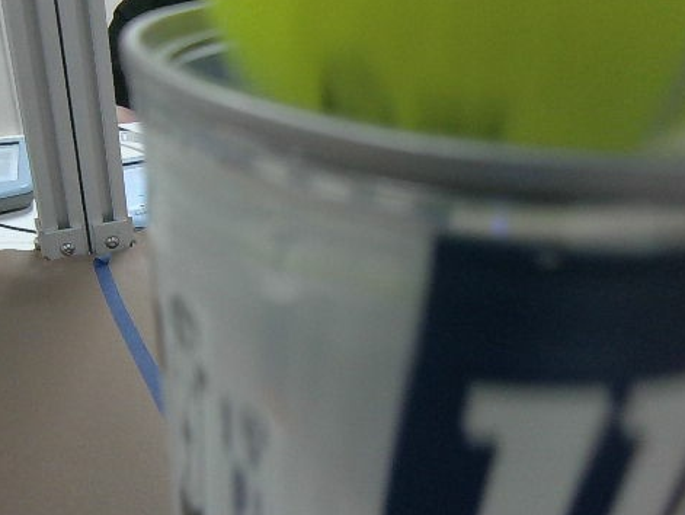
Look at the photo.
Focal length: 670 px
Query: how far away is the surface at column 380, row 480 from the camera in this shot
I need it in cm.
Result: About 14.1 centimeters
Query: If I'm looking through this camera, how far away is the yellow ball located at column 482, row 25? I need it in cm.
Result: About 14.3 centimeters
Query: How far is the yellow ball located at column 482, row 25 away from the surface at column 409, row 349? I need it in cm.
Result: About 6.9 centimeters
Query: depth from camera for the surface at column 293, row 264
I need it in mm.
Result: About 138 millimeters
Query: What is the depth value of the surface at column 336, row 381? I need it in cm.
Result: About 13.8 centimeters
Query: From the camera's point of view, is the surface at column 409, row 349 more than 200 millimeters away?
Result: No
